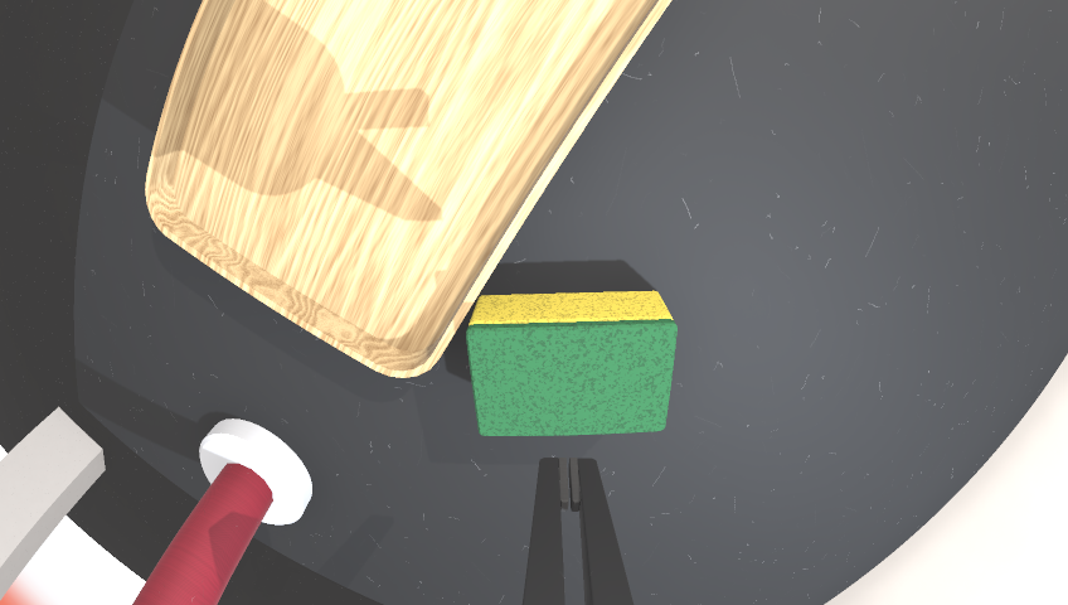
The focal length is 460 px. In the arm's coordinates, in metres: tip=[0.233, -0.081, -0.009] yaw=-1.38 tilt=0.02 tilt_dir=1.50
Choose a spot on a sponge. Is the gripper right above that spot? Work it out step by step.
Sponge: pixel (571, 363)
Going straight down, the gripper lands at: (562, 342)
Gap right in the picture ≈ 0.004 m
Gap up in the picture ≈ -0.010 m
Picture right, in the arm's axes = (cos(yaw), sin(yaw)) = (cos(-1.38), sin(-1.38)) = (0.190, -0.982)
Picture up, in the arm's axes = (-sin(yaw), cos(yaw)) = (0.982, 0.190)
Move = gap right × picture right + gap up × picture up = 0.004 × (0.190, -0.982) + (-0.010) × (0.982, 0.190) = (-0.009, -0.006) m
Goal = tip + move = (0.233, -0.081) + (-0.009, -0.006) = (0.224, -0.087) m
Length of the move = √((-0.009)² + (-0.006)²) = 0.011 m
Lined up (within 0.02 m)? 0.011 < 0.02, so yes
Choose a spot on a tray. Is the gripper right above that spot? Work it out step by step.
Tray: pixel (377, 151)
Going straight down, the gripper lands at: (562, 342)
Gap right in the picture ≈ -0.085 m
Gap up in the picture ≈ 0.073 m
Picture right, in the arm's axes = (cos(yaw), sin(yaw)) = (cos(-1.38), sin(-1.38)) = (0.190, -0.982)
Picture up, in the arm's axes = (-sin(yaw), cos(yaw)) = (0.982, 0.190)
Move = gap right × picture right + gap up × picture up = -0.085 × (0.190, -0.982) + 0.073 × (0.982, 0.190) = (0.056, 0.097) m
Goal = tip + move = (0.233, -0.081) + (0.056, 0.097) = (0.289, 0.016) m
Length of the move = √(0.056² + 0.097²) = 0.112 m
Lined up (within 0.02 m)? 0.112 ≥ 0.02, so no
